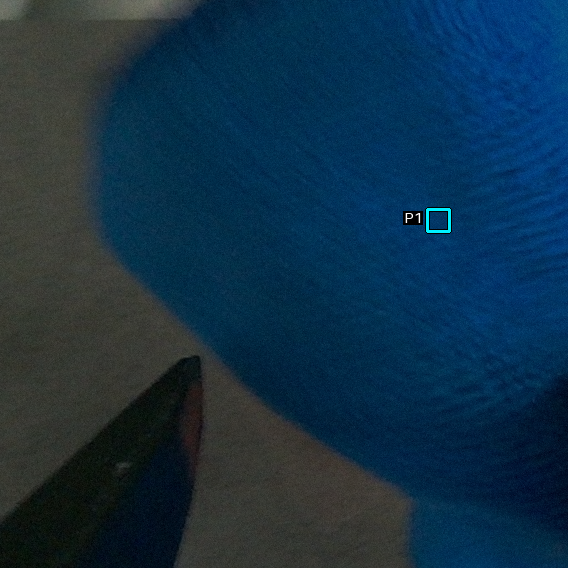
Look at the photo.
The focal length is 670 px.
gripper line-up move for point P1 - right by 0.5 centimeters, up by 2.6 centimeters
